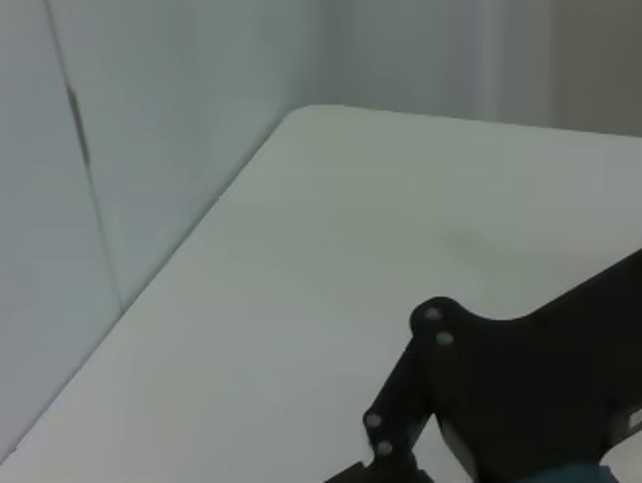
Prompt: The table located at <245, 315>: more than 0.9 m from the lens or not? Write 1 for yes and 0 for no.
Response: 0

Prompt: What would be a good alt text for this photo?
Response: A black robot gripper reaches over an empty white surface beside a pale wall.

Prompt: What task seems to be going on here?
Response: No clear task can be seen, as the gripper is just held over a bare surface.

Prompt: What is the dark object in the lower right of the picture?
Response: It looks like part of a black robot gripper with jointed links.

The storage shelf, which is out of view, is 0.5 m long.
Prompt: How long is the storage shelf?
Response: The storage shelf is 0.5 m long.

